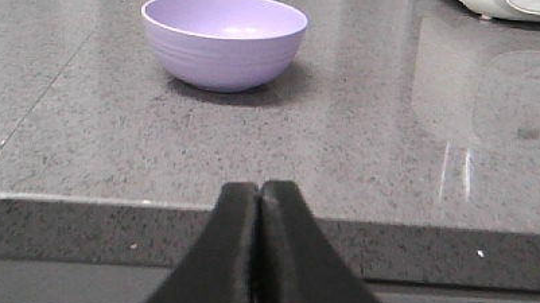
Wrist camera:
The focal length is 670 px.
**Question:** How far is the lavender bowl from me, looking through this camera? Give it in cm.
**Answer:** about 47.5 centimeters

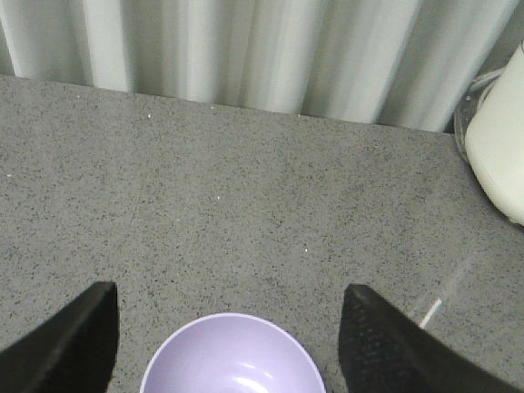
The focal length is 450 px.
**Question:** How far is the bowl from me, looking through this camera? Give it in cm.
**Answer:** about 36.8 centimeters

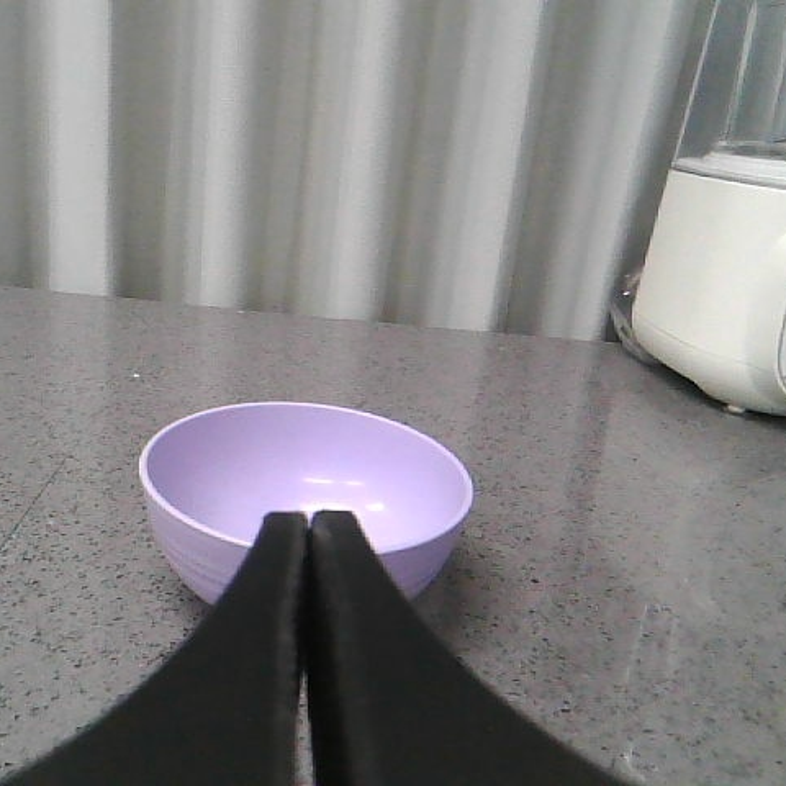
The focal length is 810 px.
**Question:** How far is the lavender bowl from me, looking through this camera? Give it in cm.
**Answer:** about 37.3 centimeters

